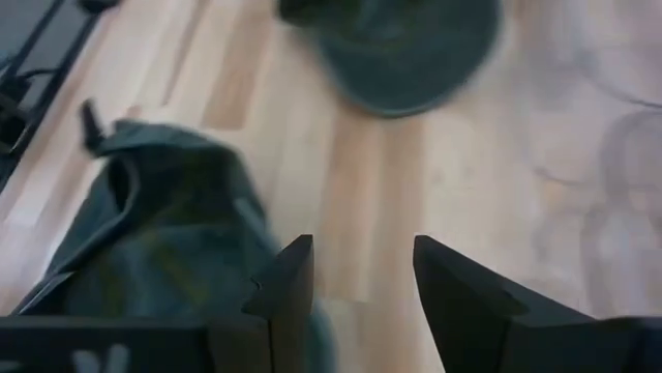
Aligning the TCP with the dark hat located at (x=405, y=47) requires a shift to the right.
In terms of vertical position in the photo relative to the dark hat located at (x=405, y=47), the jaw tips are further down.
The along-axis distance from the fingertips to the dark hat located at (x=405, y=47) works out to 27 centimetres.
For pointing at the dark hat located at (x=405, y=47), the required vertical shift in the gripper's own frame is up.
